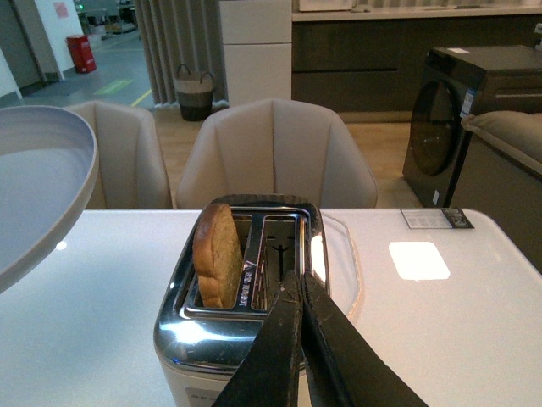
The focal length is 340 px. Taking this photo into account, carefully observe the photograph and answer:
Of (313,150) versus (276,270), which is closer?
(276,270)

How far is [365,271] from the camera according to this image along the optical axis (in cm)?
59.6

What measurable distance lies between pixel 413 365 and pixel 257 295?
0.28 m

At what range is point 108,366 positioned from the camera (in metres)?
0.46

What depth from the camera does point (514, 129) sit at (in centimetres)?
133.7

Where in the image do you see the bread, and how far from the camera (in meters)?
(218, 255), 0.318 meters

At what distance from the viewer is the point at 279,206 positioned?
1.383ft

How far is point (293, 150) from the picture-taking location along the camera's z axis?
0.91m

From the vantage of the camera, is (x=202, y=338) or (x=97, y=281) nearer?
(x=202, y=338)

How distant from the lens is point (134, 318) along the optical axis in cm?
52.2

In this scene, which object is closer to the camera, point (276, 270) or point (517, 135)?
point (276, 270)

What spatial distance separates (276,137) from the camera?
0.92 meters

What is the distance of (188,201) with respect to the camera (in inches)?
31.93

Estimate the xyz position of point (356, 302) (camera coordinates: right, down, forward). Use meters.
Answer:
(0.134, 0.149, 0.529)

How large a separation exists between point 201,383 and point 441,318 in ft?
1.34

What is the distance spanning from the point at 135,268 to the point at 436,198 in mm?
1808

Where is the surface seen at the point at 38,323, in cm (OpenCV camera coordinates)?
(-36.0, 17.9, 51.6)

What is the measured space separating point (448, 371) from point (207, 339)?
356mm
